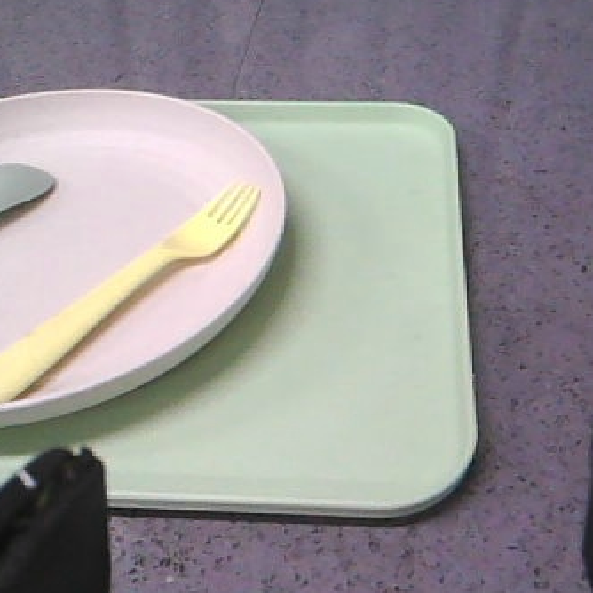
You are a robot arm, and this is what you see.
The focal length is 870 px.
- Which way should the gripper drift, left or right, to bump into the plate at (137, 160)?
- left
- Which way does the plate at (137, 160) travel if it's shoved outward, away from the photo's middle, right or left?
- left
